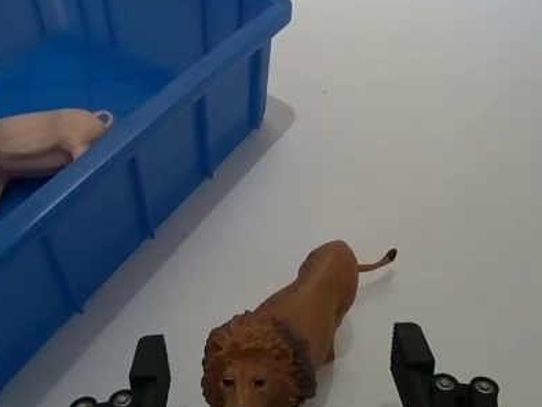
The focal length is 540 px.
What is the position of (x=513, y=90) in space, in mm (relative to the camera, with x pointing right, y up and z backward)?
(155, 73, -347)

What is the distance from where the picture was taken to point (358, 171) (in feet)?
0.955

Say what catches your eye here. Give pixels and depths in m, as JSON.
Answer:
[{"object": "brown lion toy", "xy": [301, 296], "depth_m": 0.177}, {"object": "pig", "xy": [14, 142], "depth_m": 0.252}]

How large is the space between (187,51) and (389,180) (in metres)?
0.138

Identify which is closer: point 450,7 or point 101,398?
point 101,398

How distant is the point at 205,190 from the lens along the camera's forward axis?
0.275 metres

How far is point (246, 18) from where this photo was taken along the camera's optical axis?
0.279 metres

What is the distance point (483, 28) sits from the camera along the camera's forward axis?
39.5 centimetres

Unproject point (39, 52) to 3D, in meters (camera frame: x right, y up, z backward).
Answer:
(-0.147, 0.095, -0.340)

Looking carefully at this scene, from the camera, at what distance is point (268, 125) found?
31.1 cm

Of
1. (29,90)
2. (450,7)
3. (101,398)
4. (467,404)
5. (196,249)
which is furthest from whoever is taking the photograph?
(450,7)

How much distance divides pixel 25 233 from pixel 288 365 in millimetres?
89

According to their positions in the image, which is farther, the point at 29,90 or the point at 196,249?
the point at 29,90

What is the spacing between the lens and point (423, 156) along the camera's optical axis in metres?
0.301

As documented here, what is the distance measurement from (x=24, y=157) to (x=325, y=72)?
190mm

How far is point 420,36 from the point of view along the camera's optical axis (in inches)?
15.11

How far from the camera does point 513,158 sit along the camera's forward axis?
30.4 cm

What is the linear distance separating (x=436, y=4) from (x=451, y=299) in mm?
265
